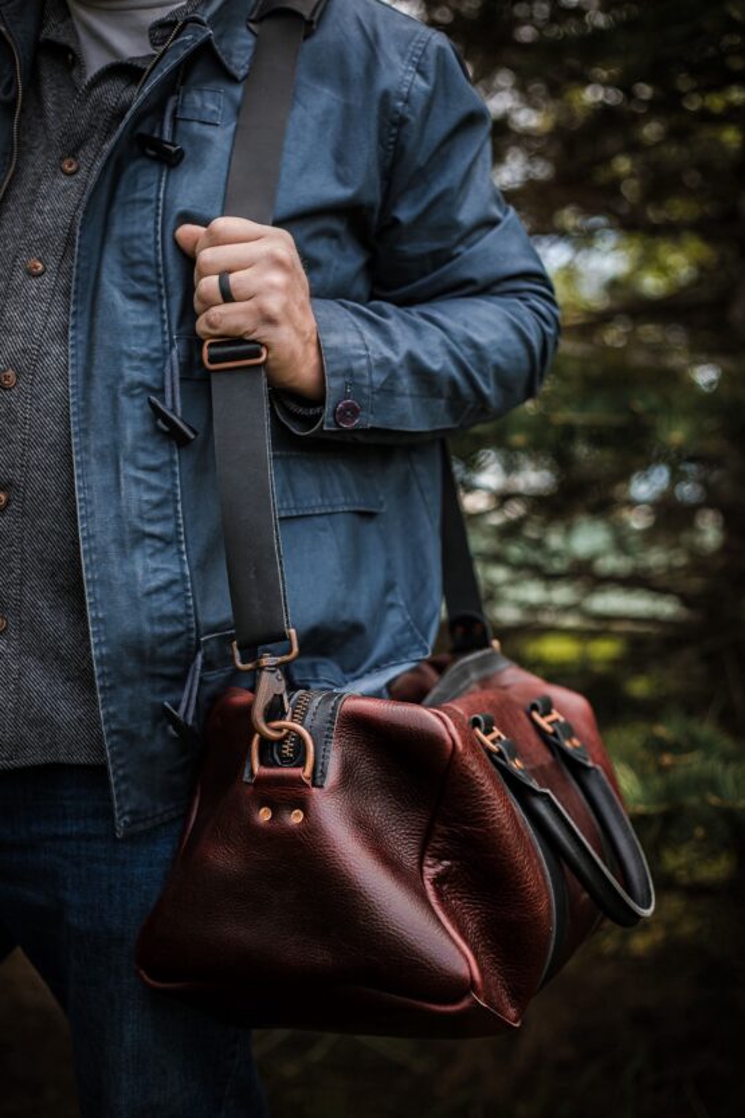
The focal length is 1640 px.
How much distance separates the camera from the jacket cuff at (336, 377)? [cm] roughly 122.1 centimeters
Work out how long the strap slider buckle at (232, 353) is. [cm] roughly 4.6 centimeters
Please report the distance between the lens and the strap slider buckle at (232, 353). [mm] roughly 1179 millimeters
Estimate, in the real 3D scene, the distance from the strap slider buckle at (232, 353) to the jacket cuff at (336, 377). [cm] roughly 8.5 centimeters
